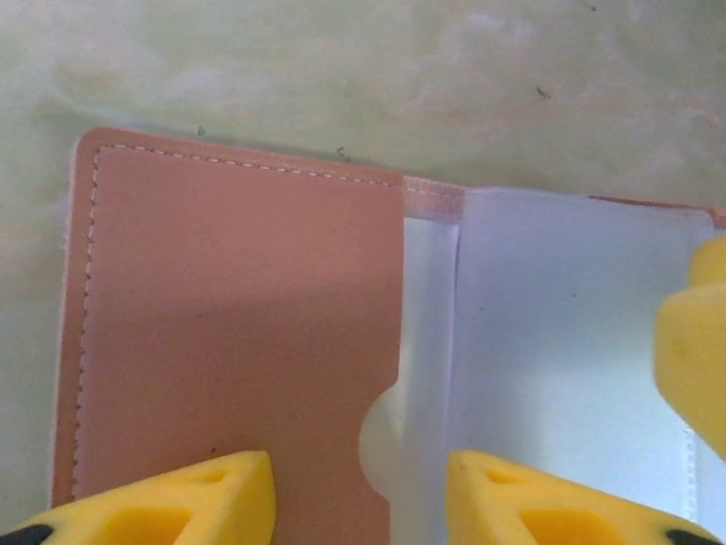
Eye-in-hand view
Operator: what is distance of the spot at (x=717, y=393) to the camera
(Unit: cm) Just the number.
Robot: 6.4
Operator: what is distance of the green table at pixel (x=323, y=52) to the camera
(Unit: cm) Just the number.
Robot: 11.3
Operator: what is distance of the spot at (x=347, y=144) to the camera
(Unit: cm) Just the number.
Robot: 11.1
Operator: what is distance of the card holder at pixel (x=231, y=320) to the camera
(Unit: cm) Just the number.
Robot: 9.4
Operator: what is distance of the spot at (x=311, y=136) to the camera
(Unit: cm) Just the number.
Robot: 10.9
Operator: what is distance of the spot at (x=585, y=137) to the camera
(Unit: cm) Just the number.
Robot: 12.8
